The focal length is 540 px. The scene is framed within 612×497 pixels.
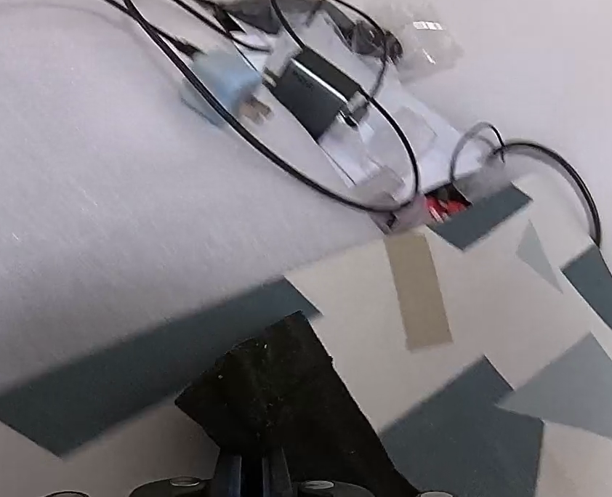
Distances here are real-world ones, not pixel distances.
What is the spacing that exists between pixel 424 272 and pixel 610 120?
275 millimetres

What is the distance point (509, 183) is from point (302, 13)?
25.8 centimetres

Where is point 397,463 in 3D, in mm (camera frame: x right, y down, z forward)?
(43, 96, 231)

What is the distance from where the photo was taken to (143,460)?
0.169m

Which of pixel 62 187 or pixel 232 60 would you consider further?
pixel 232 60

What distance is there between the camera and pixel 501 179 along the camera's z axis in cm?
47.0

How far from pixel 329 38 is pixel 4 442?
458 millimetres

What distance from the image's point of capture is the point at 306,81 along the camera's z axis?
0.382 metres

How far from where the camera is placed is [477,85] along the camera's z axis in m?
0.517

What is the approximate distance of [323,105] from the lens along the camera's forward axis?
38.4 cm

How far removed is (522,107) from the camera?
494 millimetres

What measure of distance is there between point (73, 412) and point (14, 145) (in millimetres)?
125

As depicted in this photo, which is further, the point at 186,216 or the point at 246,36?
the point at 246,36

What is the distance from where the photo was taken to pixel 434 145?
0.463 metres

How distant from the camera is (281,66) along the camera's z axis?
386 mm

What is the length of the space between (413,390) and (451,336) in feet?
0.186

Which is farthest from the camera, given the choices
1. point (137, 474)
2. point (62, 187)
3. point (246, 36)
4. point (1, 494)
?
point (246, 36)

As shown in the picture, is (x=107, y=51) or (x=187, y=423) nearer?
(x=187, y=423)

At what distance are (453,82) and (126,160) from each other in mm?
393

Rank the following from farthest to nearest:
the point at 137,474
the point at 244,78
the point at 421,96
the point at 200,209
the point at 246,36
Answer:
1. the point at 421,96
2. the point at 246,36
3. the point at 244,78
4. the point at 200,209
5. the point at 137,474

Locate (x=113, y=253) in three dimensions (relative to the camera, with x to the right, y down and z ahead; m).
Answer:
(-0.075, 0.001, 0.205)

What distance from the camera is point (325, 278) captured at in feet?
0.882

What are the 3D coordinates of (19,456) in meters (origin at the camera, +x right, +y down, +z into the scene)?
(-0.090, 0.064, 0.146)
